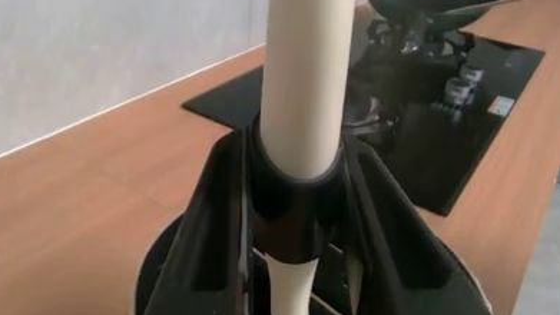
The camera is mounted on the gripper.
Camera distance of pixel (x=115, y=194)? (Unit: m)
Looks like 0.564 m.
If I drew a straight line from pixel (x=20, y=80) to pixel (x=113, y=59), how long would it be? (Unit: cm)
About 16.4 cm.
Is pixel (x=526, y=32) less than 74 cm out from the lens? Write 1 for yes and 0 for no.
0
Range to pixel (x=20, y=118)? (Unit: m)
It's about 0.646 m away.
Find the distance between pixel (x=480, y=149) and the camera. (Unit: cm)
Looks like 73.3 cm.
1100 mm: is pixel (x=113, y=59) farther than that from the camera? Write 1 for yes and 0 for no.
0
